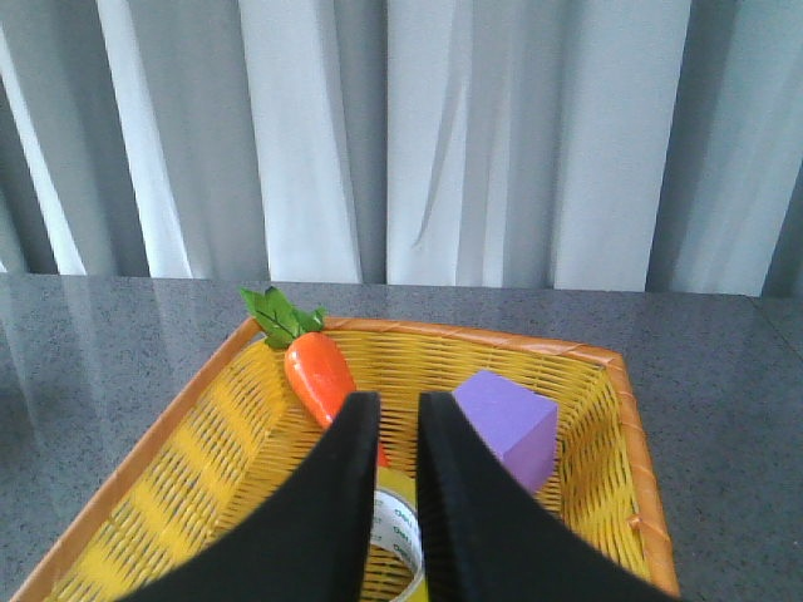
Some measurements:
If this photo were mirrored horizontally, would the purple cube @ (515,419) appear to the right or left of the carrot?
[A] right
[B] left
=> [B] left
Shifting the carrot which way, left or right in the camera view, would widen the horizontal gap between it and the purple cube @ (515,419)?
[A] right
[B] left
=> [B] left
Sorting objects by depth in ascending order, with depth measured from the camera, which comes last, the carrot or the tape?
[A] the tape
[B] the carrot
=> [B] the carrot
